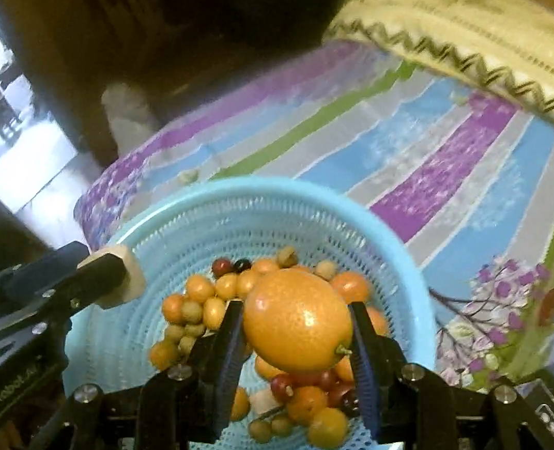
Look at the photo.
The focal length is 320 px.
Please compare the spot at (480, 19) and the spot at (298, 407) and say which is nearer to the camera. Of the spot at (480, 19) and the spot at (298, 407), nearest the camera position is the spot at (298, 407).
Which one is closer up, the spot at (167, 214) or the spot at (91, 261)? Comparing the spot at (167, 214) with the spot at (91, 261), the nearer to the camera is the spot at (91, 261).
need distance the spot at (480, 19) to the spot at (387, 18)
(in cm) Measured in 3D, the distance from the spot at (480, 19) to the spot at (387, 18) is 31.7 centimeters.
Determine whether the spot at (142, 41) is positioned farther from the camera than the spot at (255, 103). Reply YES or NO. YES
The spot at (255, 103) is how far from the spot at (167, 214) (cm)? Going straight from the spot at (167, 214) to the spot at (255, 103) covers 40.2 centimeters.
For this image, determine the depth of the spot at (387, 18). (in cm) The spot at (387, 18) has a depth from the camera of 71.1 centimeters.
